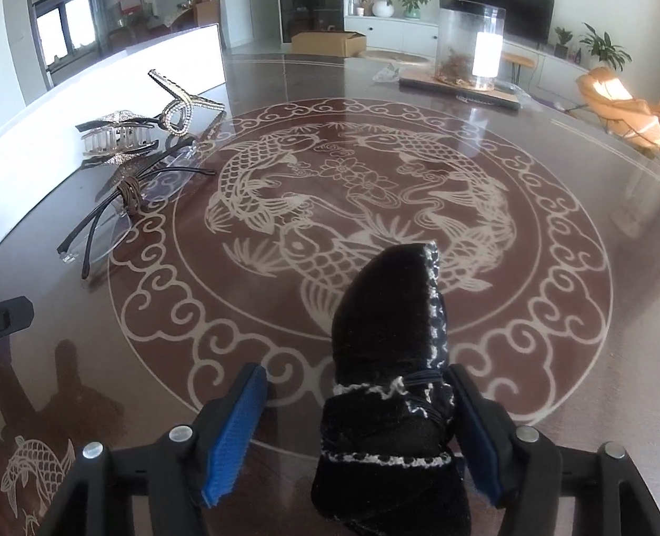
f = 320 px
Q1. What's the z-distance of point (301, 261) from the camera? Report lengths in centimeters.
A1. 16.8

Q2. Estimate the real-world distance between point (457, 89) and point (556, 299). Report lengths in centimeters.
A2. 31.6

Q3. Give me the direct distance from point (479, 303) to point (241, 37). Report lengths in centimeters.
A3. 489.4

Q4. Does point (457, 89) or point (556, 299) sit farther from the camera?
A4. point (457, 89)

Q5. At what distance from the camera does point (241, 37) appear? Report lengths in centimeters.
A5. 355.7

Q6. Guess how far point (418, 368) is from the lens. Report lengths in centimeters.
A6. 8.5

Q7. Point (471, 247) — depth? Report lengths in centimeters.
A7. 16.9

